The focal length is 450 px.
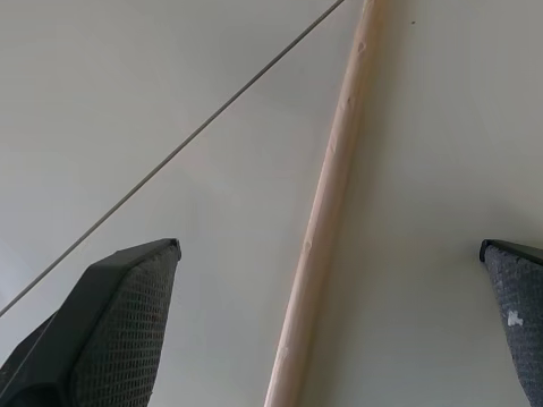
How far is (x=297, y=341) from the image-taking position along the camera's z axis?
0.105 metres

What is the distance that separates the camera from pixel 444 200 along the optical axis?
103mm

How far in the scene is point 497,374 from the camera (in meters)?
0.091

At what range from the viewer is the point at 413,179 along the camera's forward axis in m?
0.106

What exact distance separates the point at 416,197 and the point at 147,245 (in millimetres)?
62

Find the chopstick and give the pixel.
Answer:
[323,220]

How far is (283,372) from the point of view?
10.4cm

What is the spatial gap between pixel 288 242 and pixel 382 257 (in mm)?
23

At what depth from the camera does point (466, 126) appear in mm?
105

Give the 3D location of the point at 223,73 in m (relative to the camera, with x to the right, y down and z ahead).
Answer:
(-0.014, -0.038, 0.132)

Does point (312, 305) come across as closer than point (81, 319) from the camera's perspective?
No

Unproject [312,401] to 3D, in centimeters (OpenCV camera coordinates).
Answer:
(0.9, 4.6, 10.1)

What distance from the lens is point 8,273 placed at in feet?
0.482

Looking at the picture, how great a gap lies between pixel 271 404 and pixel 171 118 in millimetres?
85

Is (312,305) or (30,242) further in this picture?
(30,242)

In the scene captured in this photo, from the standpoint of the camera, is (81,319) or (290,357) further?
(290,357)

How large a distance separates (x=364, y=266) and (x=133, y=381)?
5.6cm

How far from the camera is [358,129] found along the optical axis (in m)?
0.113
